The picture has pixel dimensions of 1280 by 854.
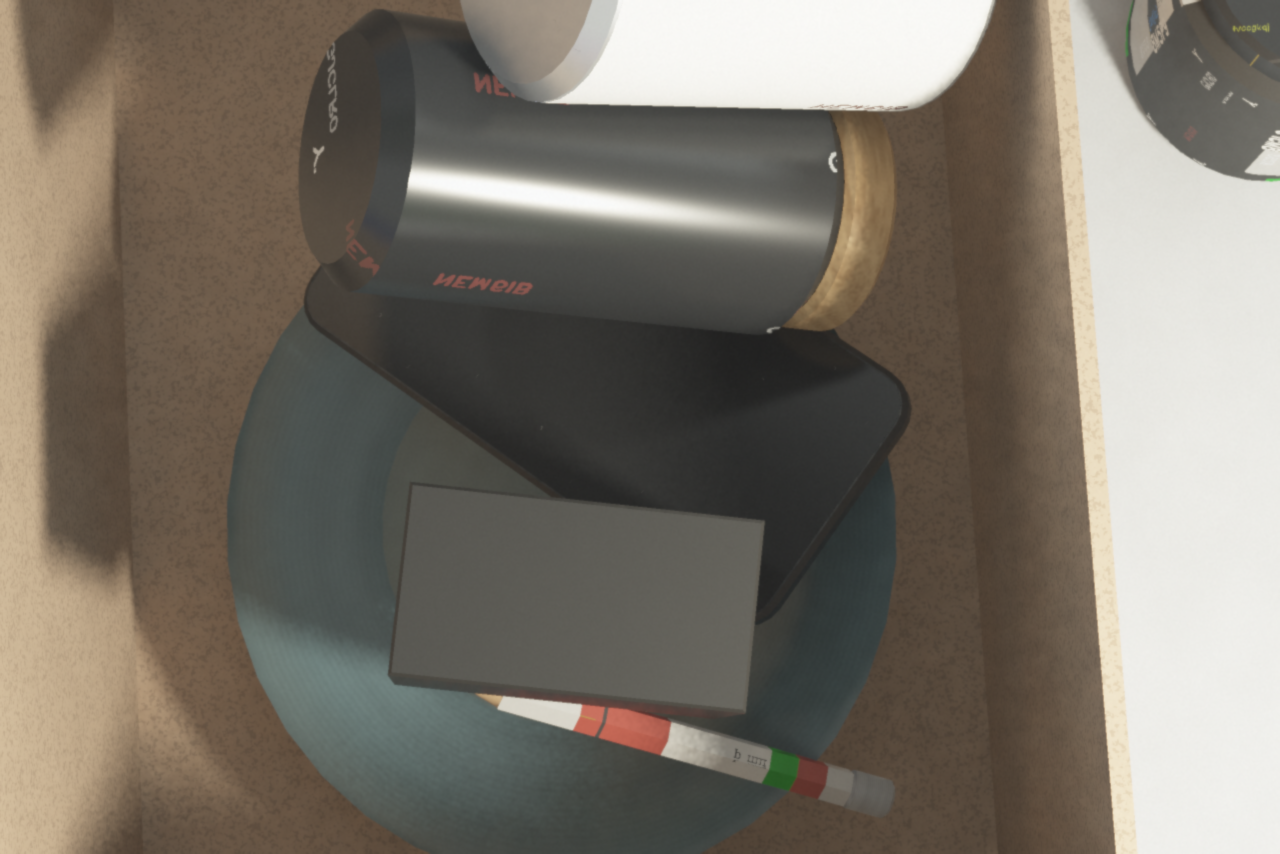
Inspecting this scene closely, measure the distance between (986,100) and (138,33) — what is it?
0.270 meters

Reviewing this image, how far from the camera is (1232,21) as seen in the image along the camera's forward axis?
771mm

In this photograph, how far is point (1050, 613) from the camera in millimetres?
712

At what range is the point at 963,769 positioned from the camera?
851mm

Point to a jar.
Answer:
(583,193)

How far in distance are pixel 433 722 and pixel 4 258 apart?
18.9 cm

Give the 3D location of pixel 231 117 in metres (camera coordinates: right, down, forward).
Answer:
(-0.124, -0.094, 0.878)

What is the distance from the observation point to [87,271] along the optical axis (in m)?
0.814

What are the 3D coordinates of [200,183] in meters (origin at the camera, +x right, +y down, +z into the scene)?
(-0.133, -0.074, 0.875)

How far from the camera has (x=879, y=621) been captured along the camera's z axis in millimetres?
763

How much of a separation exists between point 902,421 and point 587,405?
8.4 cm

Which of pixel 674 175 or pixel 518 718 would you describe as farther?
pixel 518 718

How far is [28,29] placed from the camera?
2.460ft

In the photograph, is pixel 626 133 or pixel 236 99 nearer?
pixel 626 133

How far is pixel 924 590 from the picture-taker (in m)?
0.858

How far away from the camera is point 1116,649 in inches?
25.17

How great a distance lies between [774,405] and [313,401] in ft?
0.463

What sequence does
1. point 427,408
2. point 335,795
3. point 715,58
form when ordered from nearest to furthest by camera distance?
point 715,58
point 427,408
point 335,795
